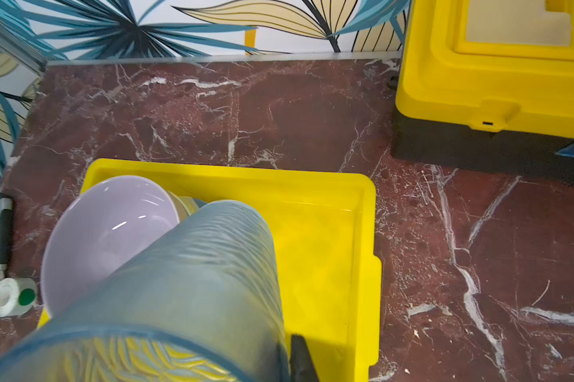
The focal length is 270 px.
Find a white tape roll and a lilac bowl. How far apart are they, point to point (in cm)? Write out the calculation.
White tape roll: at (14, 293), depth ~ 41.5 cm
Lilac bowl: at (124, 213), depth ~ 31.8 cm
Gap in the image plane ~ 25.6 cm
Depth gap = 41.5 - 31.8 = 9.7 cm
Total distance = sqrt(gap in the image plane**2 + depth gap**2) = sqrt(25.6**2 + 9.7**2) = 27.4 cm
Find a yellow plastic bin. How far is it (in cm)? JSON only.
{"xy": [318, 208], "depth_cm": 35.5}
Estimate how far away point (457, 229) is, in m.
0.34
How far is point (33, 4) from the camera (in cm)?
47.9
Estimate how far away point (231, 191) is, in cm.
33.8
